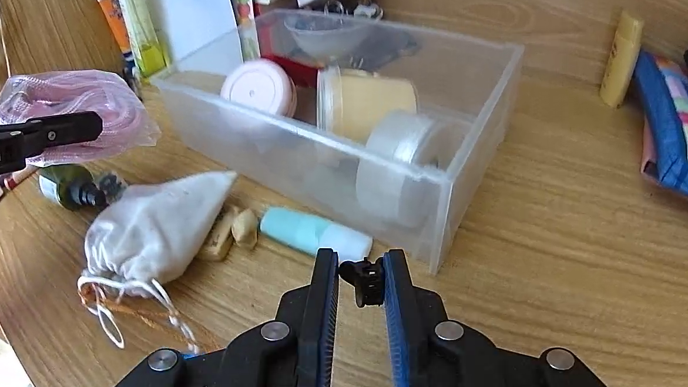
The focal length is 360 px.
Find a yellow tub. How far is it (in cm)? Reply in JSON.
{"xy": [368, 99], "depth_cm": 23.1}
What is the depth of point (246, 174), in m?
0.274
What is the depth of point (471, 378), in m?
0.062
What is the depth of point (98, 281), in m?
0.167
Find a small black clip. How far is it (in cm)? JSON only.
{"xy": [365, 282], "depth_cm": 12.0}
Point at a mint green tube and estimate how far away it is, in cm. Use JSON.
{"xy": [312, 231], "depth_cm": 21.7}
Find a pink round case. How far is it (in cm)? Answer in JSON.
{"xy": [257, 87], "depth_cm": 27.6}
